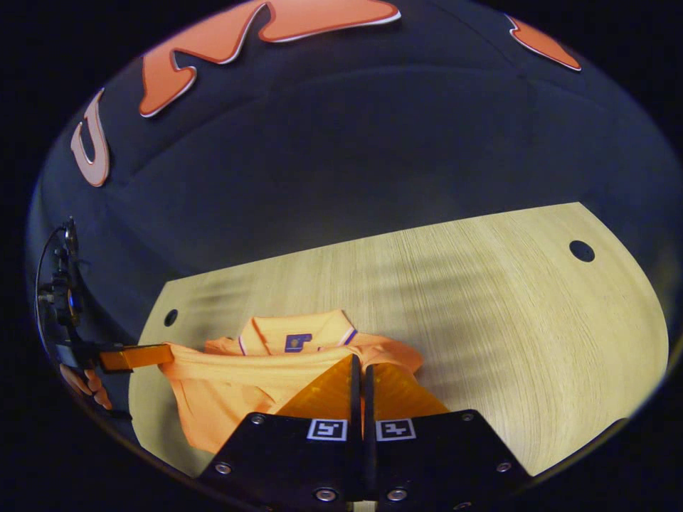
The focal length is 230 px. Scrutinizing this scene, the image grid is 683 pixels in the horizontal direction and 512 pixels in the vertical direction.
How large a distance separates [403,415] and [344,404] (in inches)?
1.09

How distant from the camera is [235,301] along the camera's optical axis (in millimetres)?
373

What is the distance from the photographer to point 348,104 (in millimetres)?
200

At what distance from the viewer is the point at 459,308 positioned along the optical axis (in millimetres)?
247

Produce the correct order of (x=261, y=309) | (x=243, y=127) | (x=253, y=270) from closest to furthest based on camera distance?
(x=243, y=127), (x=261, y=309), (x=253, y=270)

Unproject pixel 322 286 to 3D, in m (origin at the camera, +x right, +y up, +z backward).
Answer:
(-0.029, -0.053, -0.350)

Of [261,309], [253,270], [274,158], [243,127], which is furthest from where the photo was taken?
[253,270]

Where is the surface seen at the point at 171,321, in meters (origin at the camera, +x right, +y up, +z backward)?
(-0.375, -0.155, -0.378)

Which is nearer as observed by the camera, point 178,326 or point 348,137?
point 348,137

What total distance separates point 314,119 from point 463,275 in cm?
29.4

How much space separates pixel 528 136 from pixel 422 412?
369 millimetres

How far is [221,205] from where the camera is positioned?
32.0 centimetres

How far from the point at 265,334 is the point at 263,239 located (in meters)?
0.185

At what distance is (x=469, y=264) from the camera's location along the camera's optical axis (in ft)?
0.952

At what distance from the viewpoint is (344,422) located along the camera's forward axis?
0.206 feet

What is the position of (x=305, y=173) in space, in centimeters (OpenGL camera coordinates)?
(-4.8, 12.3, -28.1)

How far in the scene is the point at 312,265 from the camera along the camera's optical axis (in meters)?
0.392

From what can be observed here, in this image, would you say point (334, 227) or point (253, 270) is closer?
point (334, 227)

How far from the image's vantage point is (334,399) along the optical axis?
3.48 inches

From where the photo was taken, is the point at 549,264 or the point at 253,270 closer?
the point at 549,264

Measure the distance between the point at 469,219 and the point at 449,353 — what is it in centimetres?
27.0

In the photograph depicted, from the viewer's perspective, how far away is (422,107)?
19.6 centimetres

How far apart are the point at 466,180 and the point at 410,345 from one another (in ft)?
0.862
